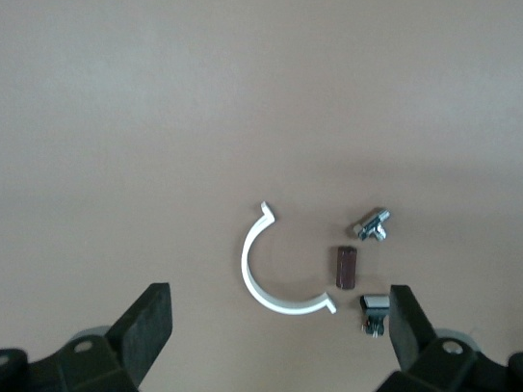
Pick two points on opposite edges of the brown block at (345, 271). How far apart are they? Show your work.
Actual size ≈ 6.9 cm
Endpoints: (345, 290), (347, 246)
Size in the image = √((347 − 345)² + (290 − 246)²) = 44 px
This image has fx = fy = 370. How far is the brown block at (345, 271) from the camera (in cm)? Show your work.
Depth = focal length × actual size / size in the image = 370 × 6.9 / 44 = 58.0 cm
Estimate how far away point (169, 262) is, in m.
0.56
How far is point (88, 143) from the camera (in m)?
0.53
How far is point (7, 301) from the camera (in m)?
0.54
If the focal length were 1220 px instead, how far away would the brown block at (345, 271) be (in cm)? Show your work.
Depth = focal length × actual size / size in the image = 1220 × 6.9 / 44 = 191.3 cm
